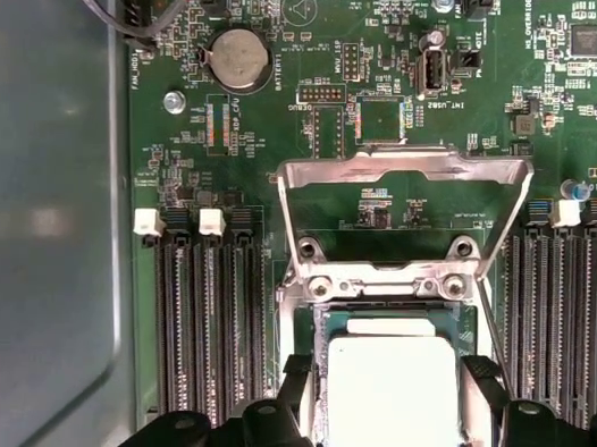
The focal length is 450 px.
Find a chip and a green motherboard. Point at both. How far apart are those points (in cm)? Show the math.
Chip: at (586, 35), depth ≈ 15.9 cm
Green motherboard: at (594, 84), depth ≈ 16.0 cm
Difference across the image ≈ 1.7 cm
Depth difference = 16.0 - 15.9 = 0.1 cm
Total distance = √(difference across the image² + depth difference²) = √(1.7² + 0.1²) = 1.7 cm
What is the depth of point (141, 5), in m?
0.15
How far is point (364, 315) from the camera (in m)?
0.15
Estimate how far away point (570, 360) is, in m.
0.16
